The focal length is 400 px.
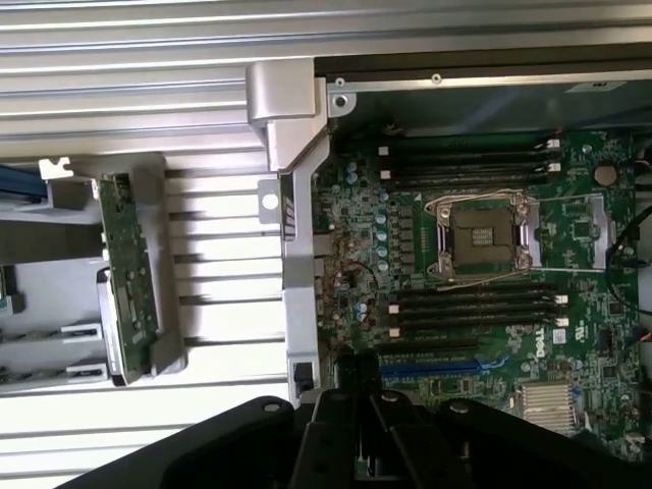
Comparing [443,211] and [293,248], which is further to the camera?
[443,211]

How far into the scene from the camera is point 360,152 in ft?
1.17

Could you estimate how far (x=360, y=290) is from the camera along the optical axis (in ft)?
1.19

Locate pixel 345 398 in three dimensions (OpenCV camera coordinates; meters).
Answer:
(0.006, 0.040, 0.108)

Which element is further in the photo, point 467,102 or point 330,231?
point 330,231

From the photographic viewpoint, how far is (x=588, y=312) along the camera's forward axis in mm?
362

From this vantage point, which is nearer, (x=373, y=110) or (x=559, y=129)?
(x=373, y=110)

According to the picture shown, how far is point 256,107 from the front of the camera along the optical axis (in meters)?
0.21

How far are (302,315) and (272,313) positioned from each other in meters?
0.17

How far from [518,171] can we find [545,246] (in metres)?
0.07

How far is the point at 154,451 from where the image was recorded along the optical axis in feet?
0.27

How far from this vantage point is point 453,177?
0.36 meters

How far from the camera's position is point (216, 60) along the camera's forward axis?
368mm

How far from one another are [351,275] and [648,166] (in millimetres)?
276

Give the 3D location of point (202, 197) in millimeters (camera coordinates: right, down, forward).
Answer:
(-116, -49, 376)

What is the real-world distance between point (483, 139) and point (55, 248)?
0.36 meters

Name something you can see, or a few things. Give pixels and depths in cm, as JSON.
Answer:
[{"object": "processor socket", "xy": [485, 233], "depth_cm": 35.8}, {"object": "ram", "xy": [130, 325], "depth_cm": 31.1}]

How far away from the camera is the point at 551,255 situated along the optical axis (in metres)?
0.36
